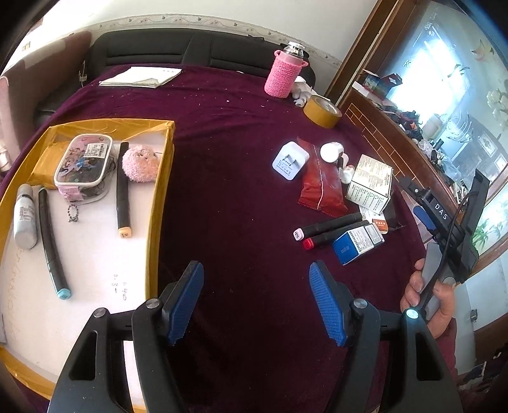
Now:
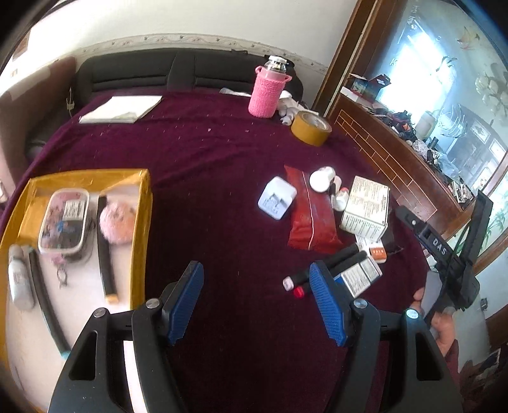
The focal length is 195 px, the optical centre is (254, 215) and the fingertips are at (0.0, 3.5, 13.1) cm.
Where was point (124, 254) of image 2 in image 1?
[144, 192]
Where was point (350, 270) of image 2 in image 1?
[356, 230]
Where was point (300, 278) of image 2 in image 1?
[310, 231]
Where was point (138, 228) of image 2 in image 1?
[161, 170]
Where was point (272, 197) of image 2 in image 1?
[286, 158]
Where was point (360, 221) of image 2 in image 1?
[365, 191]
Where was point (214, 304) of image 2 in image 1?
[228, 245]
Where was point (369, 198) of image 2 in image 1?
[374, 173]
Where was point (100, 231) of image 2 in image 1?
[121, 169]
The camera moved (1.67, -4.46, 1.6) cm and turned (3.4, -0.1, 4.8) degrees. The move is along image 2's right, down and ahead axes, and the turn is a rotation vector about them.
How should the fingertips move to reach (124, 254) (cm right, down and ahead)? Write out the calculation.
Same point in image 1: (144, 192)
Lens distortion: too large to triangulate
Depth by eye: about 17.0 cm
Right of the camera: about -13.8 cm
Down from the camera: about 4.2 cm
Offset = (right, down, depth) - fingertips = (-13.8, 4.2, 17.0) - (0.0, 3.5, 13.1) = (-13.8, 0.7, 3.9) cm
Between the fingers? no
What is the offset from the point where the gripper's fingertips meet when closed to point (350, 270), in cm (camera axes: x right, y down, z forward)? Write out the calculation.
Same point in image 1: (356, 230)
Lens distortion: too large to triangulate
Depth by eye: about 20.8 cm
Right of the camera: about 11.5 cm
Down from the camera: about 6.6 cm
Offset = (right, down, depth) - fingertips = (11.5, 6.6, 20.8) - (0.0, 3.5, 13.1) = (11.5, 3.1, 7.7) cm
Between the fingers? no
